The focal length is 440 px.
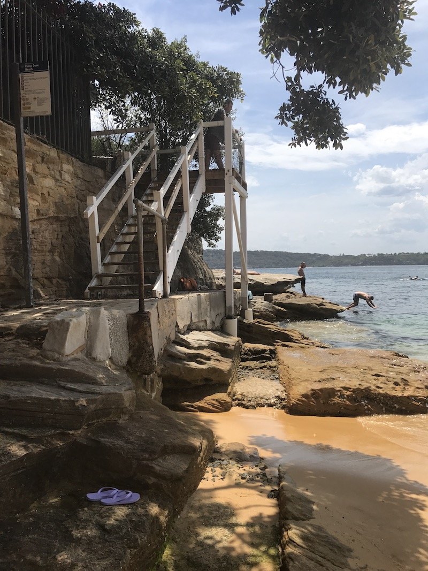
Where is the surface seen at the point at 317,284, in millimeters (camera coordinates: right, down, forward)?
(15093, -78, 63906)

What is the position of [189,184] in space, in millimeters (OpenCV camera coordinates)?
(-490, -1983, 8641)

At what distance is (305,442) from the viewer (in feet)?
14.4

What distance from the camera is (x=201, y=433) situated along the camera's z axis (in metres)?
3.67

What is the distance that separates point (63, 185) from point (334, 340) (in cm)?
935

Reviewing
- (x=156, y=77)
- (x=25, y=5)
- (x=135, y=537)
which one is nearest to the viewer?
(x=135, y=537)

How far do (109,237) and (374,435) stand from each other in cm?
576

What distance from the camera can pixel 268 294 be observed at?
19.2 meters

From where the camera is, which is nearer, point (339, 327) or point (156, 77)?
point (156, 77)

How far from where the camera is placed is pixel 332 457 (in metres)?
3.99

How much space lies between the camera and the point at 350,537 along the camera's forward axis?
2.58m

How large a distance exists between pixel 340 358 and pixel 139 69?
7.22 meters

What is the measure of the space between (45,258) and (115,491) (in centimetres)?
486

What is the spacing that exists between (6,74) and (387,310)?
74.7ft

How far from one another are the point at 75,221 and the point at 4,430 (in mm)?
5451

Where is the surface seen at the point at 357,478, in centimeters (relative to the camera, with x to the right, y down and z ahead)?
(115, 155, 352)

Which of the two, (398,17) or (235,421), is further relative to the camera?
(235,421)

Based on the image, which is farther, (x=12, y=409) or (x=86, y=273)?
(x=86, y=273)

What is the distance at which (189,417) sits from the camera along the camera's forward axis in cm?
411

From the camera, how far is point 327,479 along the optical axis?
344 cm

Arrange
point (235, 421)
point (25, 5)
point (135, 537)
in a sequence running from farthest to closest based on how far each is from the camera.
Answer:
point (25, 5) → point (235, 421) → point (135, 537)

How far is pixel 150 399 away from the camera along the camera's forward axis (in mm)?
3791

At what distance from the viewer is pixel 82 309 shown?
3471 millimetres
